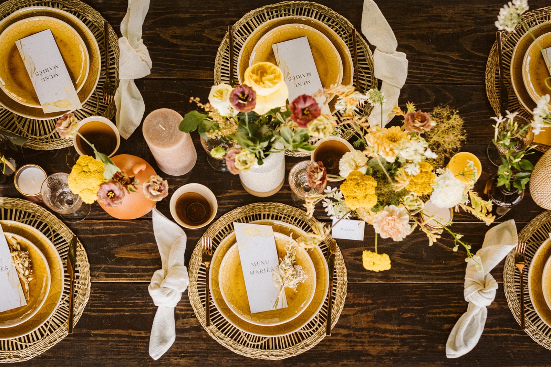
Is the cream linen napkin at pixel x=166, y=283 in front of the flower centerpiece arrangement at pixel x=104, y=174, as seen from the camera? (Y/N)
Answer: N
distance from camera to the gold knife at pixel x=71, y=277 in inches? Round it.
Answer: 40 inches
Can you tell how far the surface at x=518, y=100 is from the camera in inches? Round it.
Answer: 43 inches
